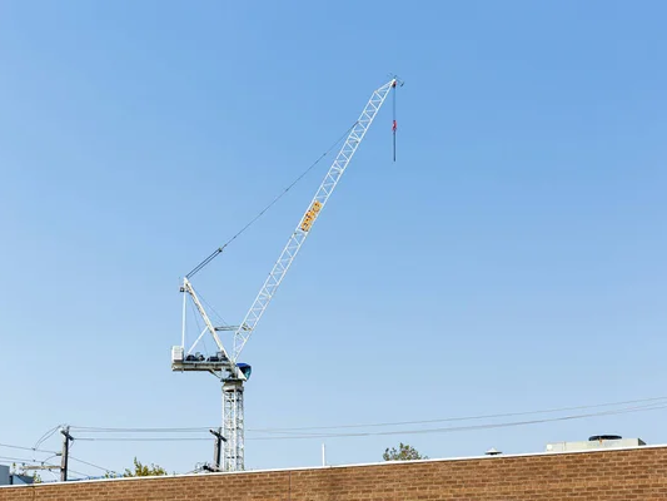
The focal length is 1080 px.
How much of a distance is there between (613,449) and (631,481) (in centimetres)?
112

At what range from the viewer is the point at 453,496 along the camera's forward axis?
1415 inches

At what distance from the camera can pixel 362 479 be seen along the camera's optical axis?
37.2m

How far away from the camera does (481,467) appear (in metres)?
35.8

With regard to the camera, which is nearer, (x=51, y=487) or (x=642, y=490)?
(x=642, y=490)

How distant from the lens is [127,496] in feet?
131

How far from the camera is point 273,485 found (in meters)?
38.3

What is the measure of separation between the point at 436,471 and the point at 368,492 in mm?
2503

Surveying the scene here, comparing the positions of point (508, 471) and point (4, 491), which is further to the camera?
point (4, 491)

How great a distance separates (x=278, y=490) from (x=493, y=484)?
774 cm

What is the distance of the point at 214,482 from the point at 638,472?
14833 mm

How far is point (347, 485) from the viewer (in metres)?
37.3

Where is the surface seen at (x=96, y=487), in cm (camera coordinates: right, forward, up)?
(-889, 4055, -891)

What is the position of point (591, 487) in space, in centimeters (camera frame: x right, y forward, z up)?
(821, 3439, -755)

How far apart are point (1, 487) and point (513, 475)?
2003cm

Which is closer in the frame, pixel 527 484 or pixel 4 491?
pixel 527 484

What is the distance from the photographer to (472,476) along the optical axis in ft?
118

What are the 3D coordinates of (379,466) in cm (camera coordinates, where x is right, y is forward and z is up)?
(159, 3703, -741)

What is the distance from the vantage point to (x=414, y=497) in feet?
120

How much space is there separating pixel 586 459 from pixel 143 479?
1616cm

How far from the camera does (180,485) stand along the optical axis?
129 feet
